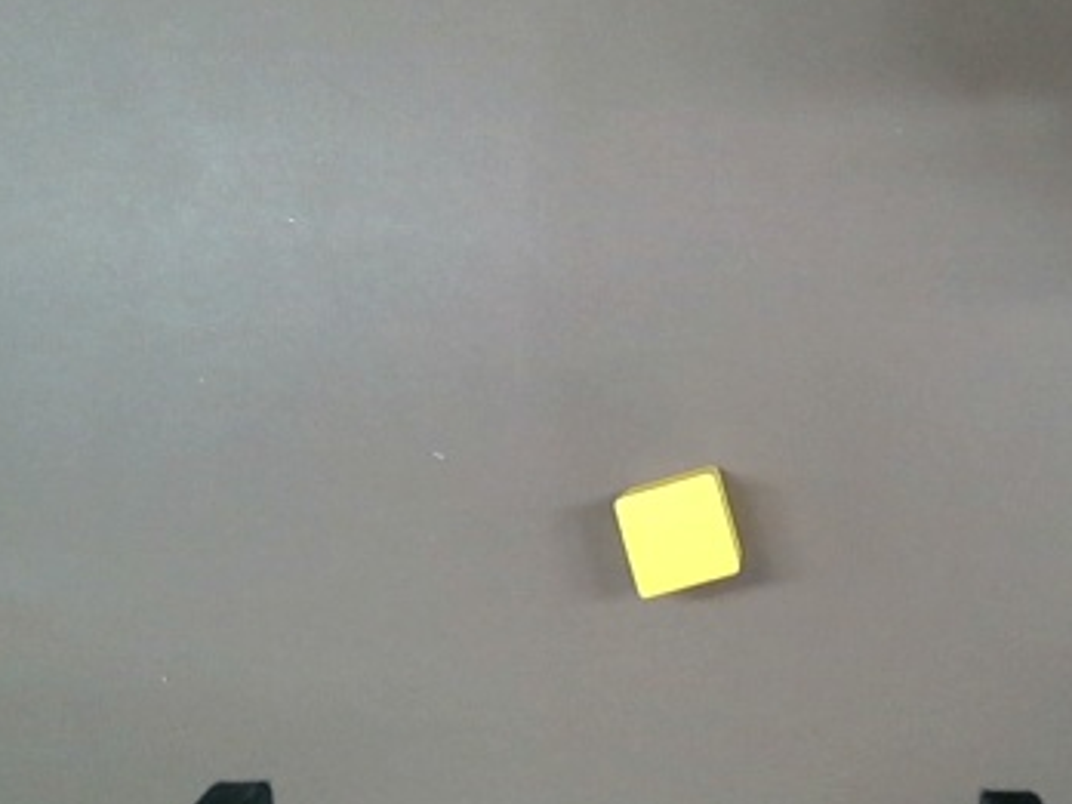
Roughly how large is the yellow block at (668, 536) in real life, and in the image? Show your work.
Actual span ~ 5.1 cm
Edge pixels: (628, 547), (732, 519)
Span in pixels = sqrt((732 - 628)**2 + (547 - 519)**2) = 108 px
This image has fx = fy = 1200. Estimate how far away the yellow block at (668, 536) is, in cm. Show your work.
Distance from the camera = focal length * actual span / span in pixels = 1200 * 5.1 / 108 = 56.7 cm
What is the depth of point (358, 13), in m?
0.609
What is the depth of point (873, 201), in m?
0.602
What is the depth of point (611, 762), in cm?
61.0
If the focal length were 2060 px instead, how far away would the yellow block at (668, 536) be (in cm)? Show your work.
Distance from the camera = focal length * actual span / span in pixels = 2060 * 5.1 / 108 = 97.3 cm
